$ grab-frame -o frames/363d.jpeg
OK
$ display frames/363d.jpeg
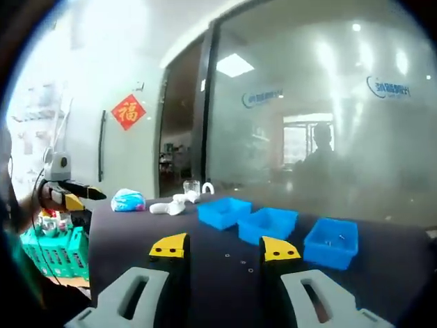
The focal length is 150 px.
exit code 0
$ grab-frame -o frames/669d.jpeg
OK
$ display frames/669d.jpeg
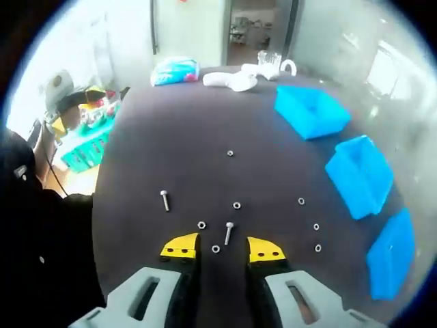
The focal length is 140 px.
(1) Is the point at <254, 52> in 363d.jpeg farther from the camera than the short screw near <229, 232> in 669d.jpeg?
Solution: Yes.
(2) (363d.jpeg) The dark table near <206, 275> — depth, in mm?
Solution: 209 mm.
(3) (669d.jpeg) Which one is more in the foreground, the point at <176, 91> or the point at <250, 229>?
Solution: The point at <250, 229>.
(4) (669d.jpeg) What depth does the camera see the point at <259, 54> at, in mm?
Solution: 411 mm.
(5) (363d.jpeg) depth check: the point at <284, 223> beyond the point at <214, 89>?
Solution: No.
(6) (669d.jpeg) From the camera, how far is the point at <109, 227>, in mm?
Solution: 130 mm.
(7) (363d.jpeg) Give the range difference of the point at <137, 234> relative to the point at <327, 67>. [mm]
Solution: -74 mm.
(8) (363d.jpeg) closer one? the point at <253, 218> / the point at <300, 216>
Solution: The point at <253, 218>.
